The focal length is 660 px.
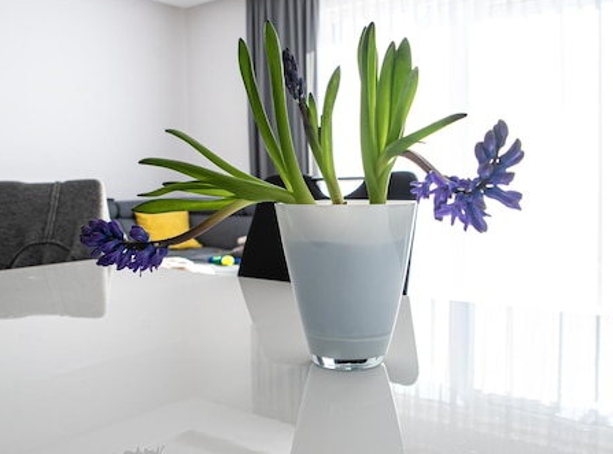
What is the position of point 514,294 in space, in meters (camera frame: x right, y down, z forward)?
(1.39, 0.45, 4.35)

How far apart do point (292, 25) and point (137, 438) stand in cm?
526

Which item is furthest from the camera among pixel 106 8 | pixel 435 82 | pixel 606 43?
pixel 106 8

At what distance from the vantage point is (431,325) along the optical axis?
31.4 inches

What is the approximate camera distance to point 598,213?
404 centimetres

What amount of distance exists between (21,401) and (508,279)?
13.7ft

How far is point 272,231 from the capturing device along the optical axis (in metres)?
1.31

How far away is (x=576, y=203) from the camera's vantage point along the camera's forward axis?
162 inches

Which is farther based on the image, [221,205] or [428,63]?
[428,63]

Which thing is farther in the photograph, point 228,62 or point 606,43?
point 228,62

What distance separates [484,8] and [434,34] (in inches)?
16.0

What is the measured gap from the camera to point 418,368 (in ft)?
1.95

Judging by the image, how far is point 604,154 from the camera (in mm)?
4010

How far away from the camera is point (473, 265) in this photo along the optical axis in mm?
4527

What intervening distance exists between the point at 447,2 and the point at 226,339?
14.4ft

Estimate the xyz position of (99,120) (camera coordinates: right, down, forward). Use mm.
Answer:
(-1749, -905, 5576)

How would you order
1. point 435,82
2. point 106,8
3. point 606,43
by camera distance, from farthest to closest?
point 106,8
point 435,82
point 606,43

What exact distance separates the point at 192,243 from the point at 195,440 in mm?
5043

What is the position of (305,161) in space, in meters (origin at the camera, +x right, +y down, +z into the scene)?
(-0.01, -0.53, 5.28)

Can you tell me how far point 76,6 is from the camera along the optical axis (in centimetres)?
538

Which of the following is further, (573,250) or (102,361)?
(573,250)

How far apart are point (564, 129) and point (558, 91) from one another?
25 cm

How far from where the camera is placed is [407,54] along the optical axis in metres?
0.53
